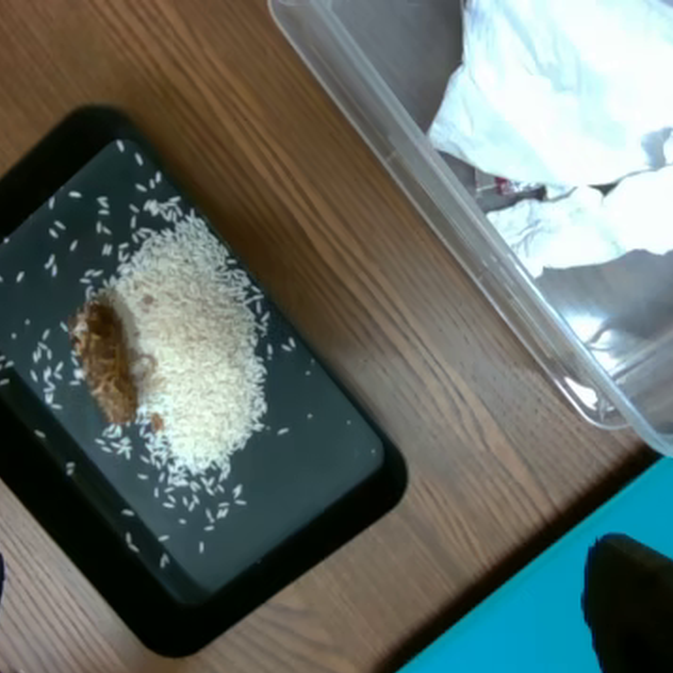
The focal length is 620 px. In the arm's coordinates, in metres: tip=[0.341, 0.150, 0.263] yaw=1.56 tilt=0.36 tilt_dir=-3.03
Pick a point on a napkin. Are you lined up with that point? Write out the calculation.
Napkin: at (596, 114)
Spot straight below the gripper: (315, 355)
Gap right in the image ≈ 0.139 m
Gap up in the image ≈ 0.129 m
Image right, in the arm's axes = (cos(yaw), sin(yaw)) = (cos(1.56), sin(1.56)) = (0.011, 1.000)
Image up, in the arm's axes = (-sin(yaw), cos(yaw)) = (-1.000, 0.011)
Move = gap right × image right + gap up × image up = 0.139 × (0.011, 1.000) + 0.129 × (-1.000, 0.011) = (-0.127, 0.140) m
New position = tip + move = (0.341, 0.150) + (-0.127, 0.140) = (0.214, 0.290) m
Distance to move = √((-0.127)² + 0.140²) = 0.189 m
Lined up (within 0.02 m)? 0.189 ≥ 0.02, so no
